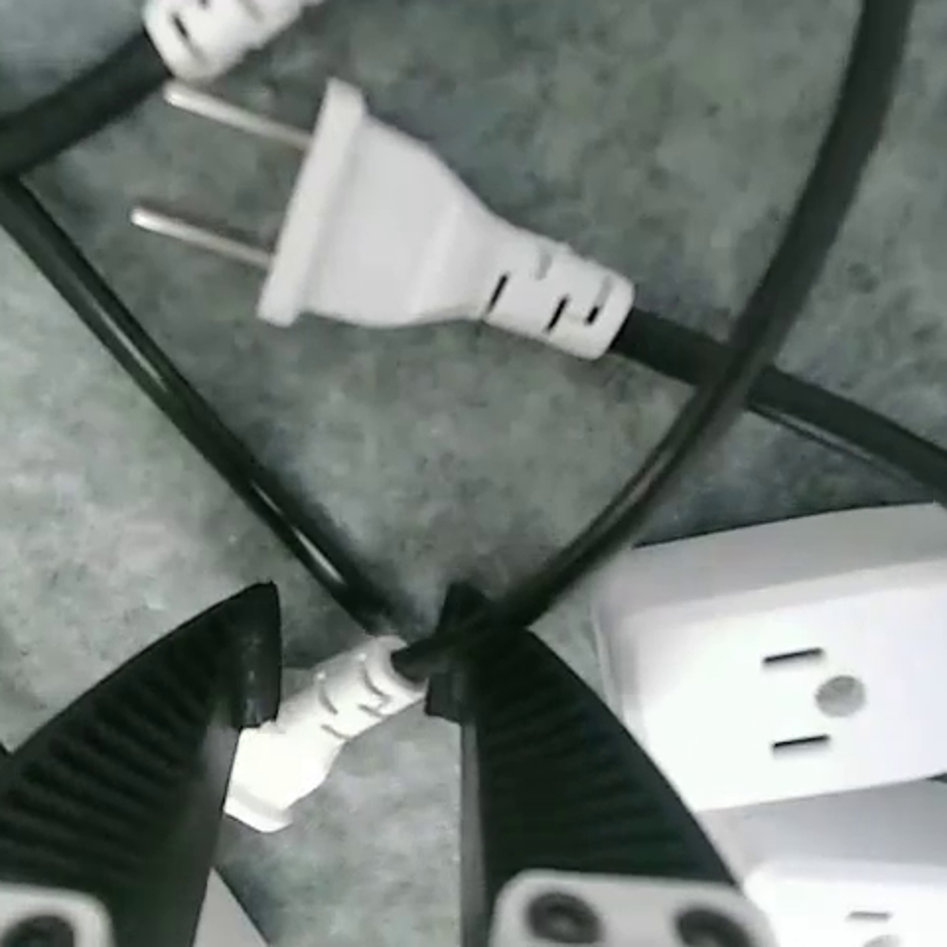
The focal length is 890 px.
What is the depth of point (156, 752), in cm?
9.4
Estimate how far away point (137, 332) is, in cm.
10.5
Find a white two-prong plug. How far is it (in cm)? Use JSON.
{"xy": [387, 245], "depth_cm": 9.3}
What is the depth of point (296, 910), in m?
0.152
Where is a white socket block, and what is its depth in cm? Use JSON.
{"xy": [782, 659], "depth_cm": 10.4}
